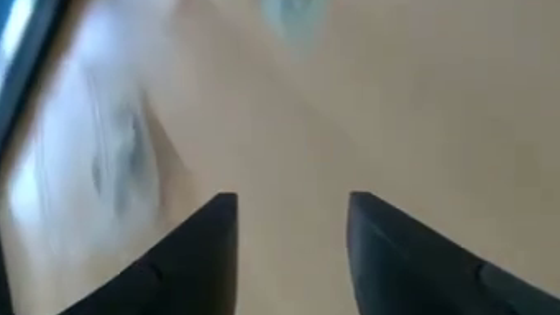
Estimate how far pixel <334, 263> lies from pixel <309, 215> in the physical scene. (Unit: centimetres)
2.7
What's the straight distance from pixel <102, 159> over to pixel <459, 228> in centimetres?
29.9
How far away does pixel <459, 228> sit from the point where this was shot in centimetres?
20.3
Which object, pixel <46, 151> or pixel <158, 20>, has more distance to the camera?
pixel <46, 151>
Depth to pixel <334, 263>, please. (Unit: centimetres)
24.3
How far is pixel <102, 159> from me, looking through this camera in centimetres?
41.6
